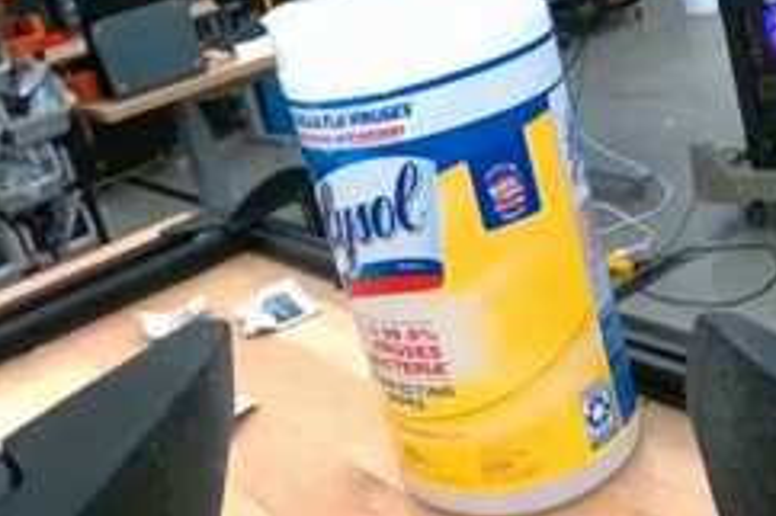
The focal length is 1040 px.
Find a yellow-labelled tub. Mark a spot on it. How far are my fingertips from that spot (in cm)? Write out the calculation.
Where the fingertips would meet: pixel (459, 354), depth ≈ 10.9 cm
Yellow-labelled tub: pixel (463, 222), depth ≈ 36.7 cm
Forward = object depth - fingertip depth = 36.7 - 10.9 = 25.8 cm
Right of the fingertips ≈ 2.6 cm
Down from the fingertips ≈ -0.3 cm
Distance = sqrt(forward^2 + right^2 + down^2) = sqrt(25.8^2 + 2.6^2 + (-0.3)^2) = 25.9 cm
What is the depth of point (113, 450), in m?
0.073
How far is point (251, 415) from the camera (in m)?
0.564
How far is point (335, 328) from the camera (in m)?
0.649
